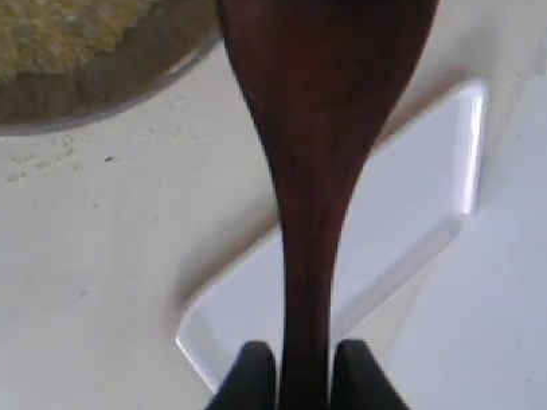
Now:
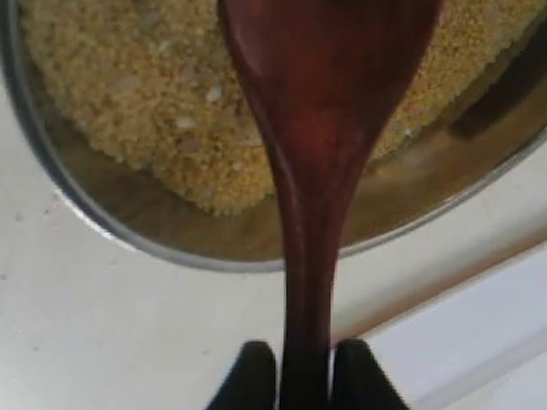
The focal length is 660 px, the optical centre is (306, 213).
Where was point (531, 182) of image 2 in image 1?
hidden
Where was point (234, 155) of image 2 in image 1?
out of view
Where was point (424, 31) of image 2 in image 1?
moved
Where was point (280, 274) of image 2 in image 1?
[130, 198]
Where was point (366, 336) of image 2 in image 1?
[248, 252]
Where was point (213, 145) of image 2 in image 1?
out of view
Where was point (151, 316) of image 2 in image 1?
[5, 259]
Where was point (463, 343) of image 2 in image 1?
[358, 250]
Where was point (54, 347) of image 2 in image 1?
out of view
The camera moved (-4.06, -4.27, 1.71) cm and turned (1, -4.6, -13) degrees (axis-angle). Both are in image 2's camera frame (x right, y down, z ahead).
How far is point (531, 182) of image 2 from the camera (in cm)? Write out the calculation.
Match in image 1: hidden, so can't triangulate
Depth by eye ≈ 33.4 cm
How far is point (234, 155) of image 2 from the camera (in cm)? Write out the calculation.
Match in image 1: out of view, so can't triangulate
Depth by eye ≈ 14.4 cm
